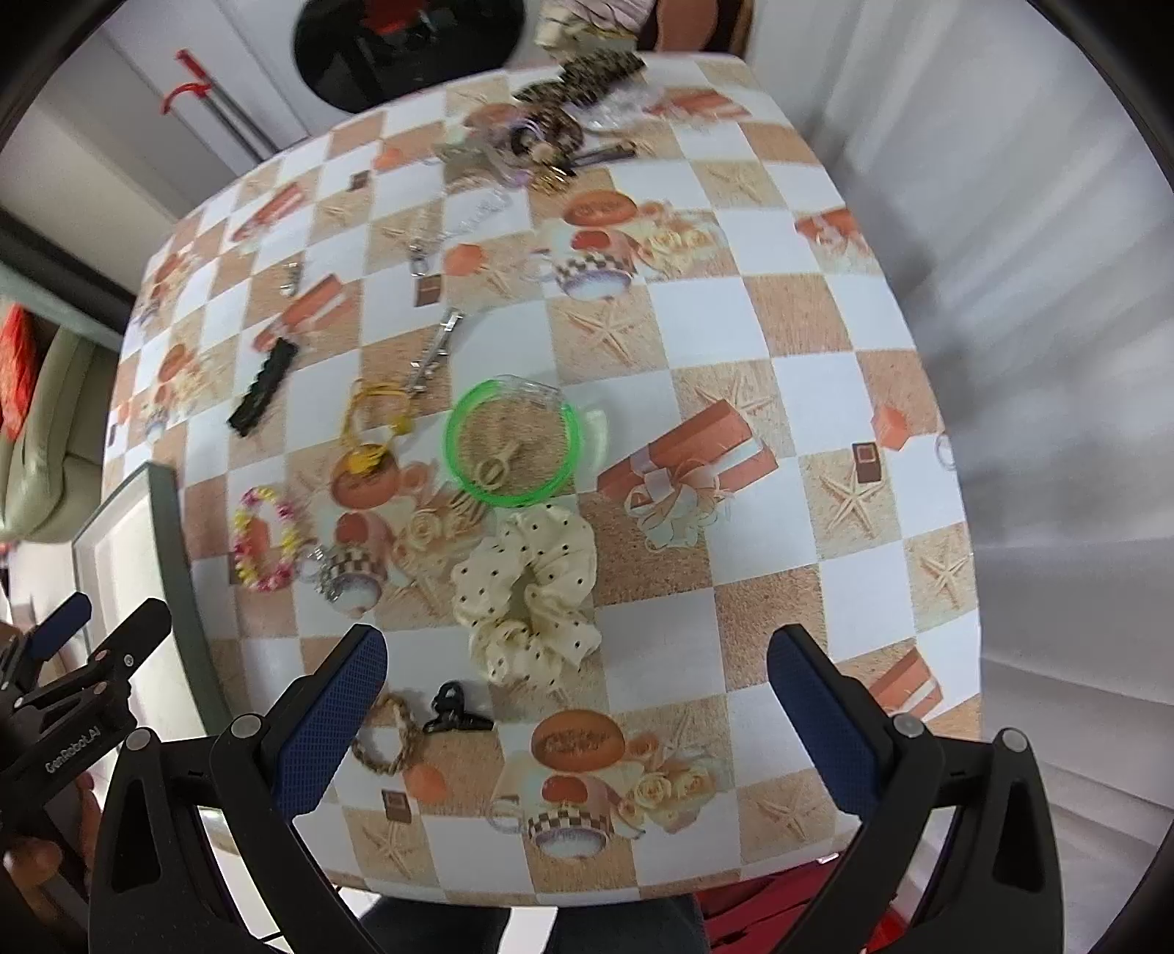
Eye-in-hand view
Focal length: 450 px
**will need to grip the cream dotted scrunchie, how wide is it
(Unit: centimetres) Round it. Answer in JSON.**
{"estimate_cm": 7}

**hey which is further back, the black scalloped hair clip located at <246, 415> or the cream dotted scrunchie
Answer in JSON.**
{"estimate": "black scalloped hair clip"}

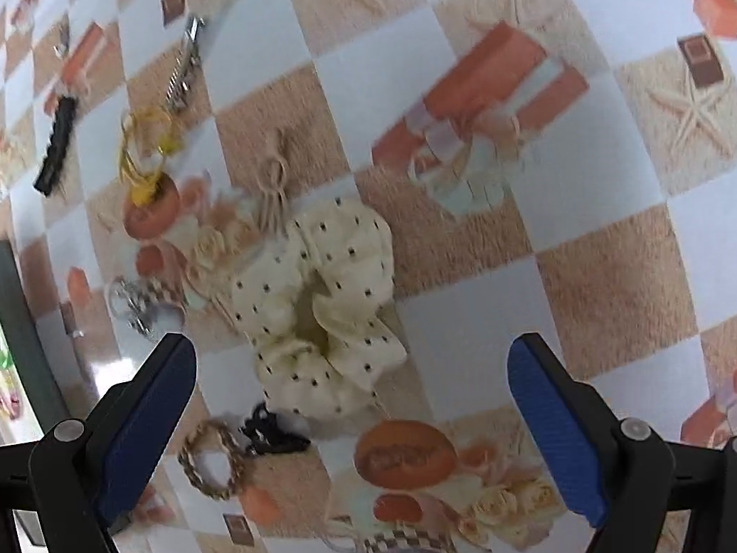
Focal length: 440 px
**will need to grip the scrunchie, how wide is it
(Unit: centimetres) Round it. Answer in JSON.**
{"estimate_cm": 7}

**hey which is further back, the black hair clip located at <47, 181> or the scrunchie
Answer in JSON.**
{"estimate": "black hair clip"}

